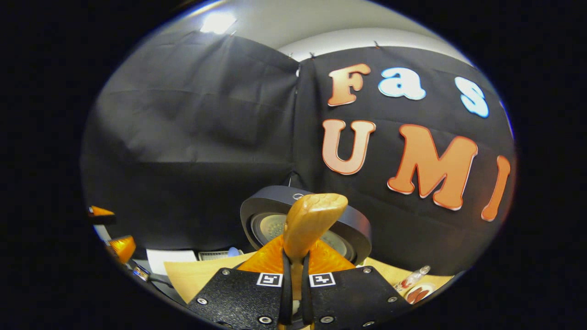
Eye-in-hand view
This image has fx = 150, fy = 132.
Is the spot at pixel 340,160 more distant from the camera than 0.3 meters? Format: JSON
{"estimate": true}

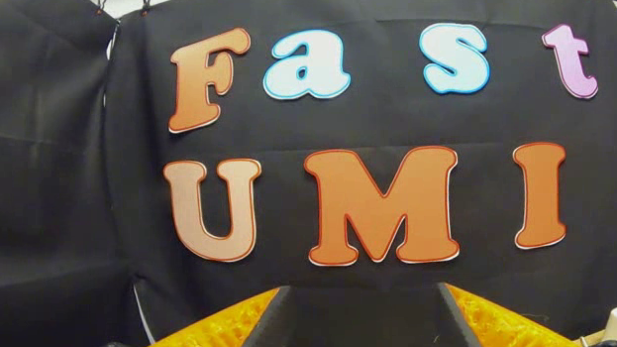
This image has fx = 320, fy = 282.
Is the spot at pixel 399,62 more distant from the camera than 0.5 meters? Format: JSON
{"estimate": true}

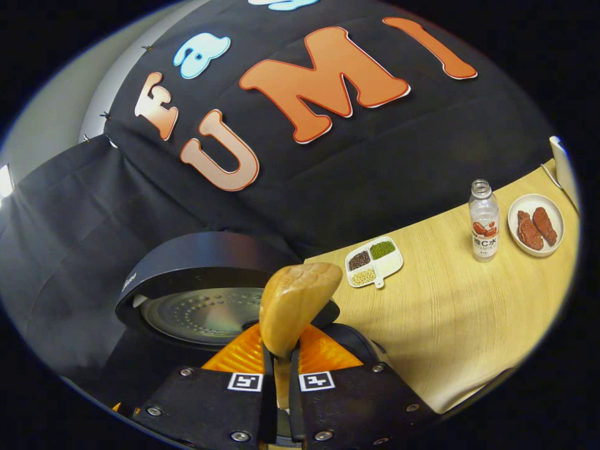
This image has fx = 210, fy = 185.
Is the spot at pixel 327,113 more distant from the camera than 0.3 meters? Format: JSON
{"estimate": true}

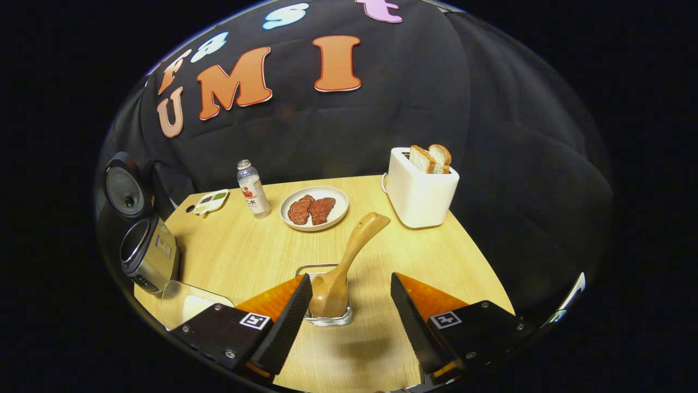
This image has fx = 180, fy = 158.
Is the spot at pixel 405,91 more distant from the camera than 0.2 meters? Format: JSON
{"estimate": true}

